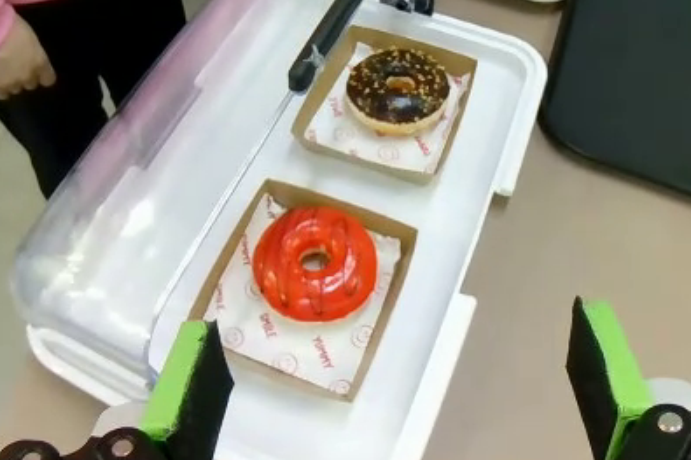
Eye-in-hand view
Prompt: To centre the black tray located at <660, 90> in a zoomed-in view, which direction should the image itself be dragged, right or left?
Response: Left

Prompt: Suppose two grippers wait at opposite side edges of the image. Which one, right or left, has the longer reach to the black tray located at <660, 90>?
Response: Left

